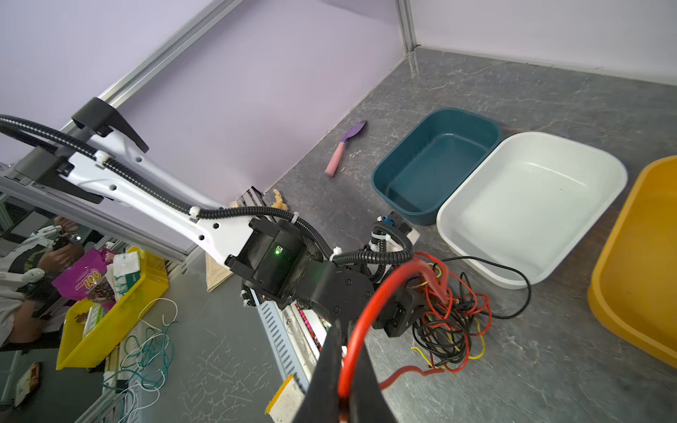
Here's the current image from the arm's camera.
1. depth from camera for the point at (95, 82)
Use millimeters. A rough figure will do.
482 mm
2. Compute the depth of the point at (328, 132) in camera coordinates. Use millimeters. A rough figure will do.
781 mm
3. What's the range from the camera to the point at (516, 336)? Use millimeters. A rough figure will do.
335 mm
4. Can you tell if the point at (262, 202) is closer to the camera than the point at (534, 404)?
no
5. What depth does the camera see the point at (232, 75) at? Use millimeters. A rough figure will do.
607 mm
